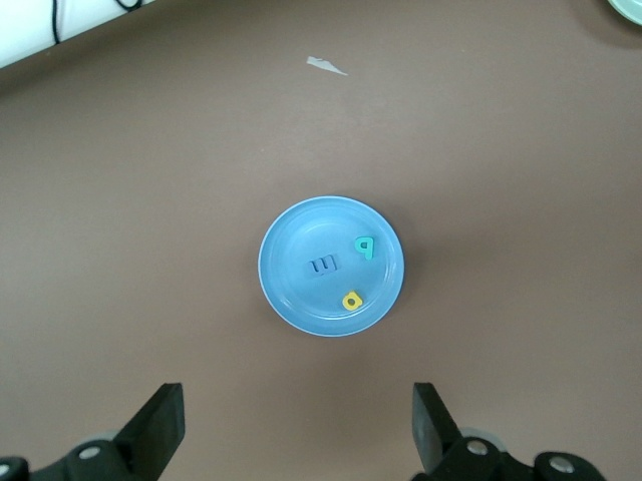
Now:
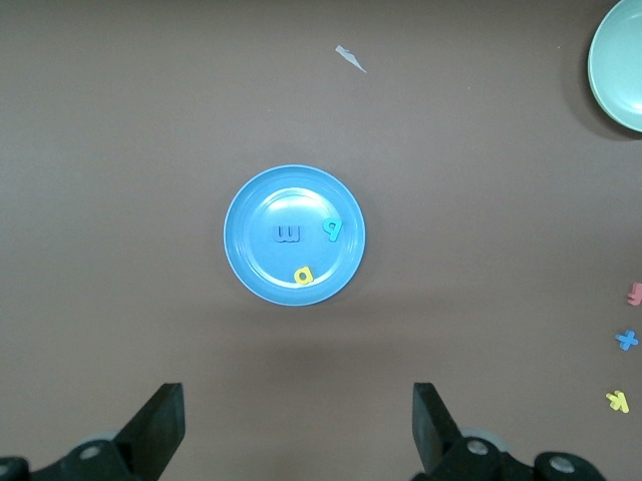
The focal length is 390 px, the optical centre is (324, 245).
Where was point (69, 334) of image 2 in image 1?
hidden
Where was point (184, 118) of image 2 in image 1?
[184, 187]
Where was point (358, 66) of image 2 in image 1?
[337, 71]
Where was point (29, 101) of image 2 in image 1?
[42, 219]
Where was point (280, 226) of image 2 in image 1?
[313, 261]
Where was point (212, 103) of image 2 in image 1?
[205, 163]
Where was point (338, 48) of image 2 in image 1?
[309, 60]
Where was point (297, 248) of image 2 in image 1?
[337, 276]
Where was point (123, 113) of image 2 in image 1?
[127, 201]
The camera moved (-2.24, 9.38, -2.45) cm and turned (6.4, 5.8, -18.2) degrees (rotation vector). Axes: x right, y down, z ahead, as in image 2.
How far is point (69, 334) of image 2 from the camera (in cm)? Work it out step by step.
Match in image 1: hidden, so can't triangulate
Depth by eye ~ 58.0 cm
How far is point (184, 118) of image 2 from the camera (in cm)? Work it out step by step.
Match in image 1: (184, 187)
Lens distortion: small
Corrected for the turn = (184, 187) rotated by (-6.4, -5.8, 18.2) degrees = (160, 181)
Shift in y = 181 - 118 = 63 px
Pixels from centre = 181 - 245 = -64 px
Depth = (focal length * move down - pixels from centre * move ahead) / shift = (390 * 9.38 - (-64) * (-2.45)) / 63 = (3658.2 - 156.8) / 63 = 3501.4 / 63 = 55.6 cm
